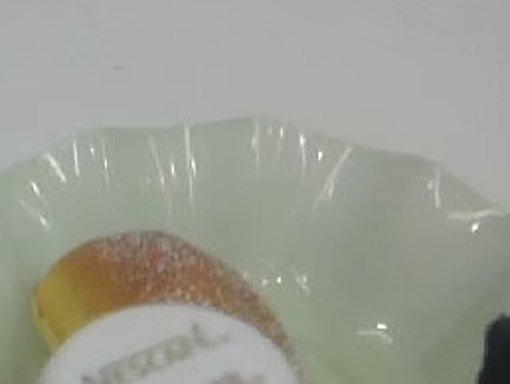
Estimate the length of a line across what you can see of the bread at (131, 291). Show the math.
True size ≈ 7.5 cm
Endpoints: (36, 289), (258, 294)
Size in the image = √((258 - 36)² + (294 - 289)²) = 222 px
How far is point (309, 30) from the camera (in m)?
0.627
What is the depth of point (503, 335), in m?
0.110
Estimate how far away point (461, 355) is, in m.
0.335
